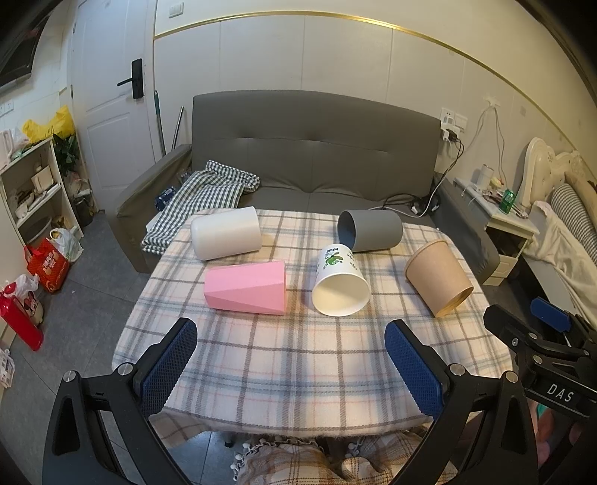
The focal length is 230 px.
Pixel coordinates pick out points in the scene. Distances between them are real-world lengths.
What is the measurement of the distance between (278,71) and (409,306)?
3.445 ft

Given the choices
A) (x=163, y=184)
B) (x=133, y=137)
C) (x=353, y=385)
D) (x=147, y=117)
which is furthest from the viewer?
(x=133, y=137)

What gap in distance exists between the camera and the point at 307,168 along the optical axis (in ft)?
3.10

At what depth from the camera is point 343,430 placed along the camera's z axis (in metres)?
0.18

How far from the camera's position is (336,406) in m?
0.20

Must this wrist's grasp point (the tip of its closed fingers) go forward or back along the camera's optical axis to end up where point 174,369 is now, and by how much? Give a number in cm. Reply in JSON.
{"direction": "back", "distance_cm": 5.1}

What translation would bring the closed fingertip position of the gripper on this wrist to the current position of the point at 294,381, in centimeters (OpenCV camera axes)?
(0.5, 10.0, 8.9)

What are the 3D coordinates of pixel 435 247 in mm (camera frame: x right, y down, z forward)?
(208, -11, 281)

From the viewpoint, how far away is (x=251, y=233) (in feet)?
1.09

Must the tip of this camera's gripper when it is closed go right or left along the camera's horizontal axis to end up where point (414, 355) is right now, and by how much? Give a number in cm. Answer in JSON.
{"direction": "right", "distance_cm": 5.0}

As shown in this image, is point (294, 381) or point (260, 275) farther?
point (260, 275)

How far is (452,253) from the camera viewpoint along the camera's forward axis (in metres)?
0.28

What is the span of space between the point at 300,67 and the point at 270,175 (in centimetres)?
54.3

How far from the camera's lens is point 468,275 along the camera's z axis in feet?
1.16

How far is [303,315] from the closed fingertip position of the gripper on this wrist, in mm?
164

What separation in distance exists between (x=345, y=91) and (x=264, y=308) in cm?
101.7

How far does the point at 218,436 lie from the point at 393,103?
1.46 metres

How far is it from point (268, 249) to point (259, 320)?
139 millimetres

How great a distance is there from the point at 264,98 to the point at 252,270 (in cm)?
87.5

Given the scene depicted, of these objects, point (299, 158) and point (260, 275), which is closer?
point (260, 275)

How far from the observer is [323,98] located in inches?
30.63

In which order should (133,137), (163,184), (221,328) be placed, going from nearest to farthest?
(221,328) → (163,184) → (133,137)

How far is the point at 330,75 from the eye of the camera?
2.546 feet

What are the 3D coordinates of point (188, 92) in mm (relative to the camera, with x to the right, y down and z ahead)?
(-513, -825, 863)

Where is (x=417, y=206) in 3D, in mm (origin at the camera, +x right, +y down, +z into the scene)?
(585, -225, 921)

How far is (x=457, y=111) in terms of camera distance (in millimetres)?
737
